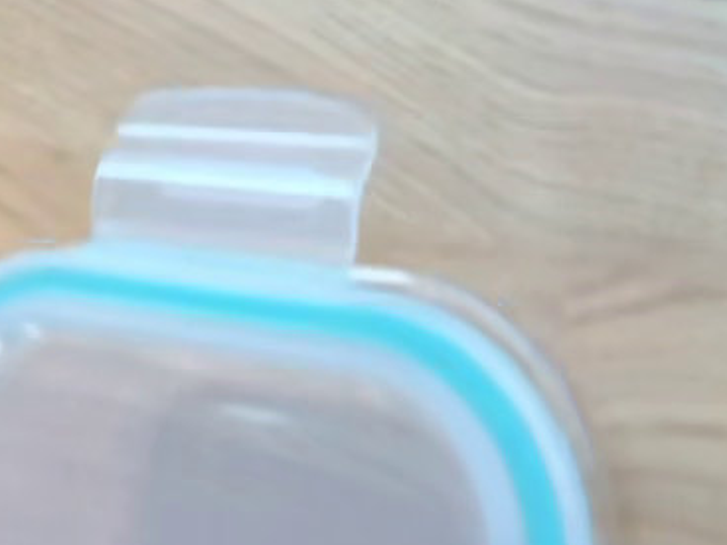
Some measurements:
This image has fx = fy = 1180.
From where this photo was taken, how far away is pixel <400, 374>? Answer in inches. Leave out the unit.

9.0

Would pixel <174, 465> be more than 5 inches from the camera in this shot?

yes

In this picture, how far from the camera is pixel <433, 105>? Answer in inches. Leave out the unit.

9.1

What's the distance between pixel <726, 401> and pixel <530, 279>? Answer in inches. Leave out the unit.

1.6

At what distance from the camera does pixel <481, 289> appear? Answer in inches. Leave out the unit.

8.8

